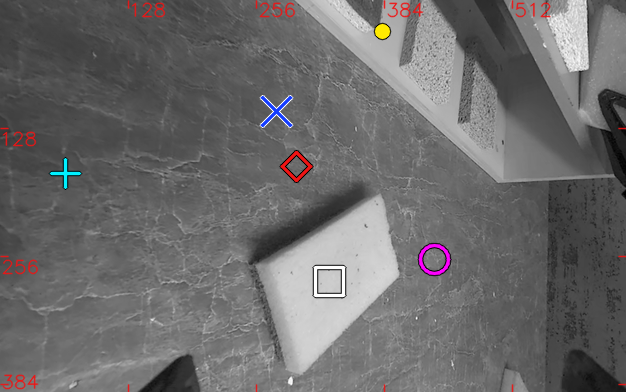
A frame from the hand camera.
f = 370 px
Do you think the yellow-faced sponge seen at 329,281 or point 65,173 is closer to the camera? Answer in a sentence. Measured from the camera, the closer of the yellow-faced sponge seen at 329,281 and point 65,173 is point 65,173.
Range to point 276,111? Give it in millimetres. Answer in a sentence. The camera depth at point 276,111 is 257 millimeters.
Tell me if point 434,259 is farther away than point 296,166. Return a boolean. True
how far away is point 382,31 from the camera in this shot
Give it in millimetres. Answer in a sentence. The camera sees point 382,31 at a depth of 320 millimeters.
